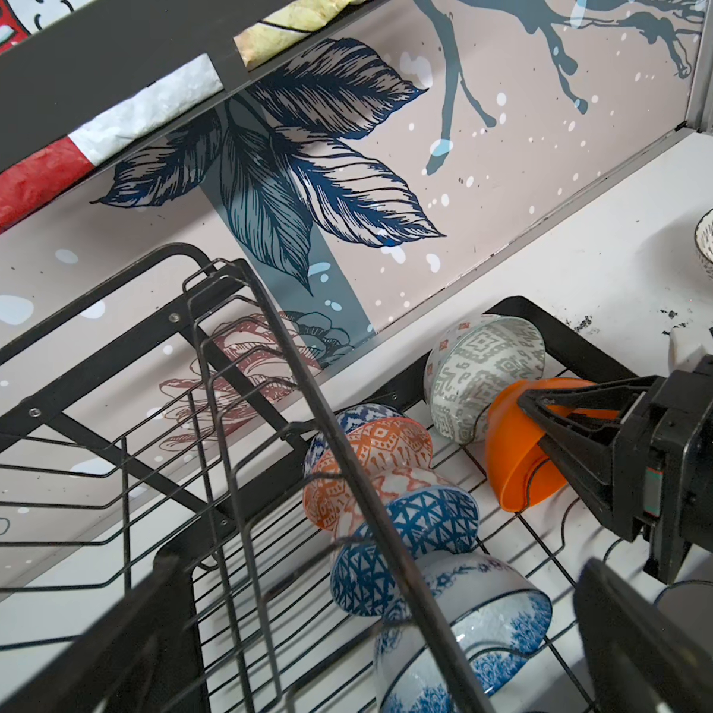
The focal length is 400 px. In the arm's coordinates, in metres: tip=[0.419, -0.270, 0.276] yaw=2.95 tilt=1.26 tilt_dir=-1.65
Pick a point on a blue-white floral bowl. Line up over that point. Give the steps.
Blue-white floral bowl: pixel (495, 610)
Where the gripper would land: (390, 596)
Error right in the image ≈ 0.015 m
Error up in the image ≈ 0.025 m (as if seen from straight overhead; perspective puts the point's pixel below the landing spot)
Image right, in the arm's axes = (cos(yaw), sin(yaw)) = (cos(2.95), sin(2.95)) = (-0.982, 0.190)
Image up, in the arm's axes = (-sin(yaw), cos(yaw)) = (-0.190, -0.982)
Move = error right · image right + error up · image up = 0.015 · (-0.982, 0.190) + 0.025 · (-0.190, -0.982) = (-0.019, -0.022) m
Goal = tip + move = (0.419, -0.270) + (-0.019, -0.022) = (0.400, -0.292) m
Length of the move = √((-0.019)² + (-0.022)²) = 0.029 m
Lined up to begin with (within 0.02 m)? 0.029 ≥ 0.02, so no
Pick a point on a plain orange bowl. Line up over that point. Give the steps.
Plain orange bowl: pixel (527, 479)
Where the gripper would land: (390, 596)
Error right in the image ≈ 0.052 m
Error up in the image ≈ 0.105 m
Image right, in the arm's axes = (cos(yaw), sin(yaw)) = (cos(2.95), sin(2.95)) = (-0.982, 0.190)
Image up, in the arm's axes = (-sin(yaw), cos(yaw)) = (-0.190, -0.982)
Move = error right · image right + error up · image up = 0.052 · (-0.982, 0.190) + 0.105 · (-0.190, -0.982) = (-0.071, -0.093) m
Goal = tip + move = (0.419, -0.270) + (-0.071, -0.093) = (0.348, -0.363) m
Length of the move = √((-0.071)² + (-0.093)²) = 0.117 m
Lined up to begin with (within 0.02 m)? 0.117 ≥ 0.02, so no
